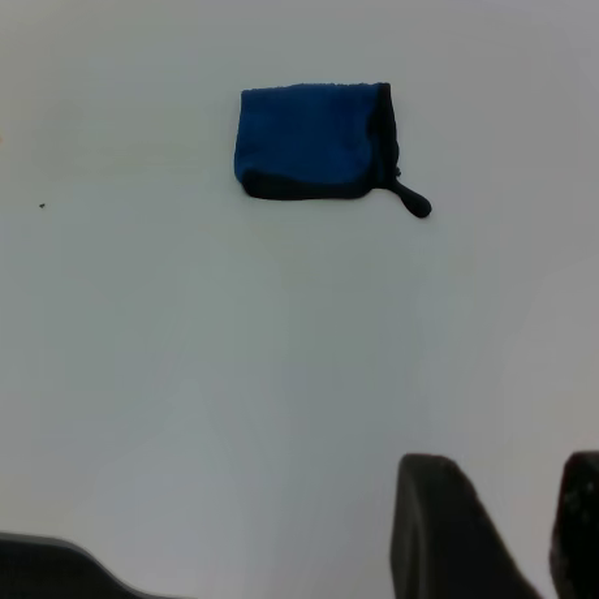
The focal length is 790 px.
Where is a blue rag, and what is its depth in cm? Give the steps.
Pixel: (311, 142)
Edges: (239, 131), (399, 149)
Size in pixels = sqrt((399 - 239)^2 + (149 - 131)^2) = 161 px
True size ≈ 12.5 cm
Distance = focal length * true size / size in pixels = 790 * 12.5 / 161 = 61.3 cm
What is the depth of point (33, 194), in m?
0.608
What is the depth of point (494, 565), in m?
0.089
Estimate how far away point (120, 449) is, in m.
0.496
